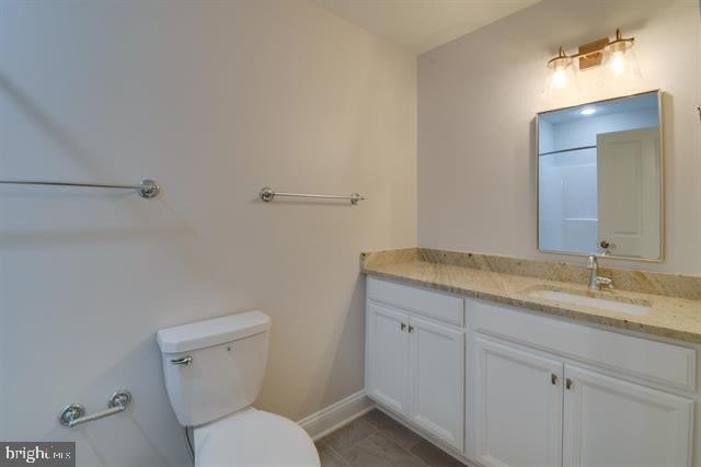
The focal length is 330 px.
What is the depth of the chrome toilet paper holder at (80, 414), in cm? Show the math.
Opposite edges: (58, 420), (132, 397)
Physical size ≈ 27.2 cm
Apparent size = √((132 − 58)² + (420 − 397)²) = 77 px
Depth = focal length × physical size / apparent size = 330 × 27.2 / 77 = 116.6 cm
